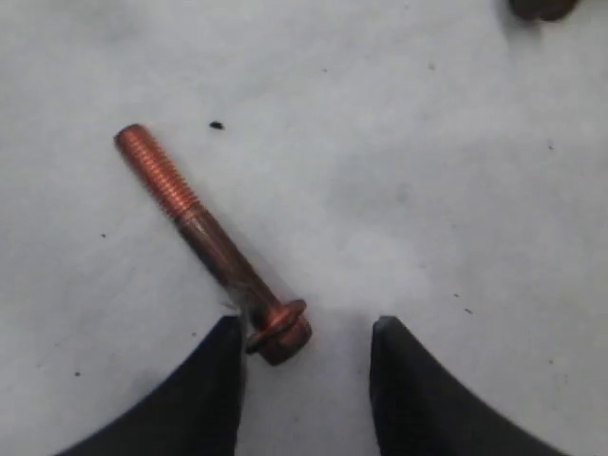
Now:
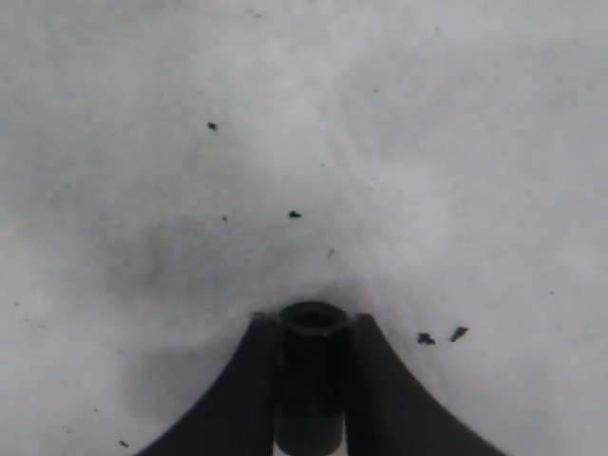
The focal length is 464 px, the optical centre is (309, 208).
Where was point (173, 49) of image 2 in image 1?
out of view
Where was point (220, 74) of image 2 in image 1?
out of view
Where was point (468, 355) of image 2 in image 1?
out of view
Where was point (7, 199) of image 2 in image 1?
[554, 276]
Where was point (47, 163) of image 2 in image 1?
[591, 247]
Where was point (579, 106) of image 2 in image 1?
out of view
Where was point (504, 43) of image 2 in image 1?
out of view
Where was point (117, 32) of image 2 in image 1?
out of view
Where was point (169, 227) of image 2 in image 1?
out of view
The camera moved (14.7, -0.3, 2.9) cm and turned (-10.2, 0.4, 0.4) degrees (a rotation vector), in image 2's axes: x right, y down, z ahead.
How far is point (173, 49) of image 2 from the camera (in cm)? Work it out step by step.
Match in image 1: out of view, so can't triangulate
Estimated depth ≈ 10.8 cm
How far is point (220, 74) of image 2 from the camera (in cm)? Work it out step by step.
Match in image 1: out of view, so can't triangulate
Estimated depth ≈ 11.0 cm
